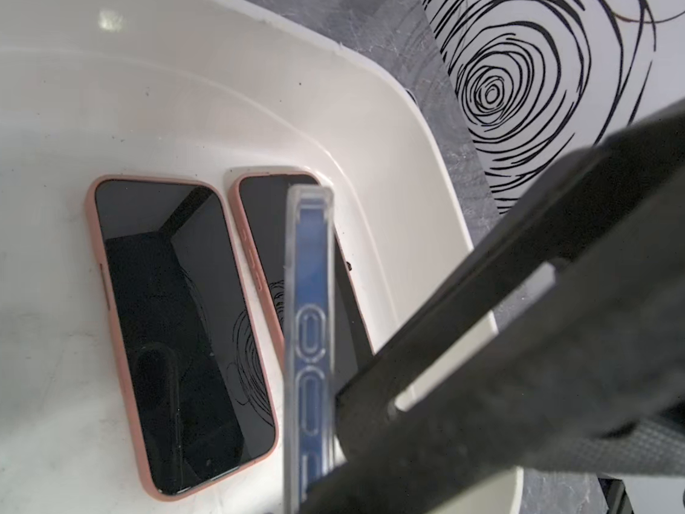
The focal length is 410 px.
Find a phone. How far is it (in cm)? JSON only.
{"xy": [309, 337], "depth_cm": 8.8}
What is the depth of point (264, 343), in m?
0.245
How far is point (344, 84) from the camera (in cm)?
25.5
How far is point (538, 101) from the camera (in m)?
0.507
